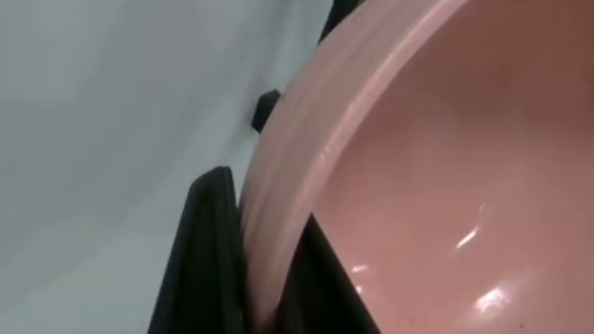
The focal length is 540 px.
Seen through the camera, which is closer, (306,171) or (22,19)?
(306,171)

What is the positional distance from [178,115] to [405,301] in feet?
0.402

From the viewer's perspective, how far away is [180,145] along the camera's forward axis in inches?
9.60

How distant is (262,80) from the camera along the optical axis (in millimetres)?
258

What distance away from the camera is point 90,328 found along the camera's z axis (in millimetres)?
299

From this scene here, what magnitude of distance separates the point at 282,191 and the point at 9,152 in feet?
0.432

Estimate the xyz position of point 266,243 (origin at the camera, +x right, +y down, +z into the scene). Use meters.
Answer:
(-0.005, 0.012, 0.085)

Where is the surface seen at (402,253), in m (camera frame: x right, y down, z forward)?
(0.029, 0.024, 0.158)

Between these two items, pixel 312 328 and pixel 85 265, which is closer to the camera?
pixel 312 328

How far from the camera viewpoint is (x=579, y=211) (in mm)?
166

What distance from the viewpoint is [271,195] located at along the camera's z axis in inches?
3.48

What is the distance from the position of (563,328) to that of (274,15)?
15.3cm

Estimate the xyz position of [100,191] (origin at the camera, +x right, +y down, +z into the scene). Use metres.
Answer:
(-0.084, 0.010, 0.224)

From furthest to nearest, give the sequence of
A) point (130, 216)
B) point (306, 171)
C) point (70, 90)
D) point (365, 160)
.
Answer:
1. point (130, 216)
2. point (70, 90)
3. point (365, 160)
4. point (306, 171)

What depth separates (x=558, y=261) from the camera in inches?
6.61

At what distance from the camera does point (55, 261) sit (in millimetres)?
234

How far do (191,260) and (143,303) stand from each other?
0.258m

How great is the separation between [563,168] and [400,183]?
0.151ft

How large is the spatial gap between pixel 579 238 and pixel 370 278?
61mm

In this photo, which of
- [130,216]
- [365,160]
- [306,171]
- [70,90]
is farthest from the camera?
[130,216]

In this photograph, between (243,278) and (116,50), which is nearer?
(243,278)

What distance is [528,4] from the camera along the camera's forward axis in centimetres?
13.2

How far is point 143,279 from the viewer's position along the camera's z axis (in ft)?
1.004
